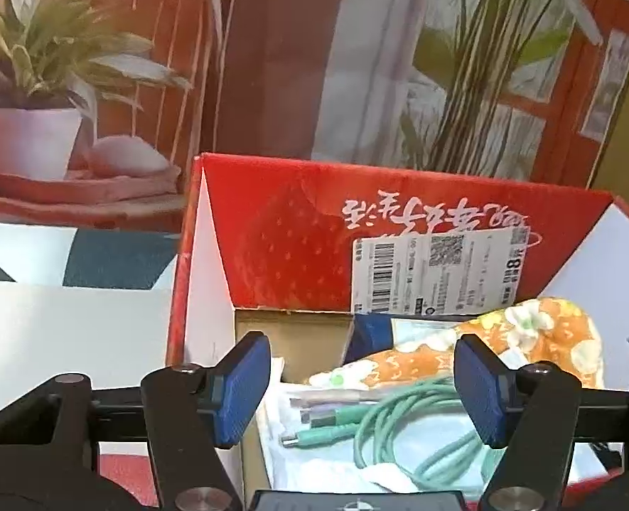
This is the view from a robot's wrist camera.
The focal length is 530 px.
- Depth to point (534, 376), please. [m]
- Approx. 0.094 m
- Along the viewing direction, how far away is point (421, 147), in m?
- Approx. 0.581 m
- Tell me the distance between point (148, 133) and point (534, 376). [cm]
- Approx. 50.1 cm
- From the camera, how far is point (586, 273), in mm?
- Approx. 352 mm
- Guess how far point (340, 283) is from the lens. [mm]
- Approx. 350 mm
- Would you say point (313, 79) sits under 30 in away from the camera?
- Yes
